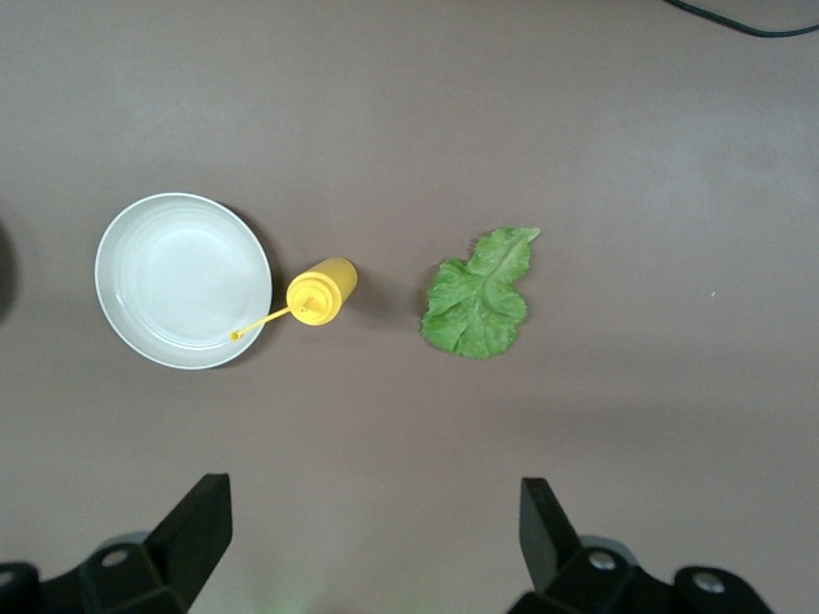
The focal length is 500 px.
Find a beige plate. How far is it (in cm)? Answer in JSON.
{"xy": [183, 280], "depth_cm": 56.7}
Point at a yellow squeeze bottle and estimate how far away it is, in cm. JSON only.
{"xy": [320, 293], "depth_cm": 42.1}
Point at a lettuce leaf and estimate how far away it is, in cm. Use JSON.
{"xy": [481, 293], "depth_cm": 55.7}
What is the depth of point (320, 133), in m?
0.538
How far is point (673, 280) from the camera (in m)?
0.566
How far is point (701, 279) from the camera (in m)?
0.565
